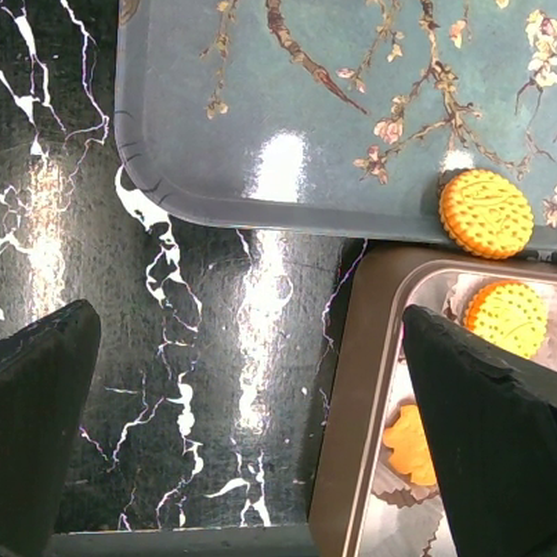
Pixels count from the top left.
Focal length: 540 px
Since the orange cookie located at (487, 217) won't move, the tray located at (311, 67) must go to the right in the image to meet it.
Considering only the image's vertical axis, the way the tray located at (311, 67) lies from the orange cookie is up.
